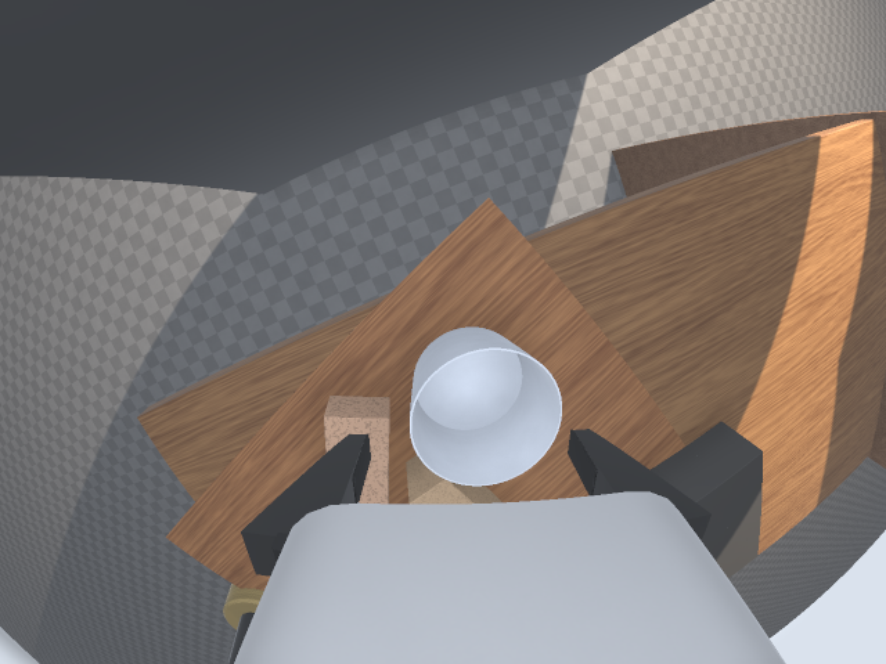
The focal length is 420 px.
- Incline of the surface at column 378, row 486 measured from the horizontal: 0°
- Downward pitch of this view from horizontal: 73°
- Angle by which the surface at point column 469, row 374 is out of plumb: 90°
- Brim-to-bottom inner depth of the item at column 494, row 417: 0.070m
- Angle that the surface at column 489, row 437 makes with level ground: 85°
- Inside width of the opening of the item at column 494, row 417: 0.101m
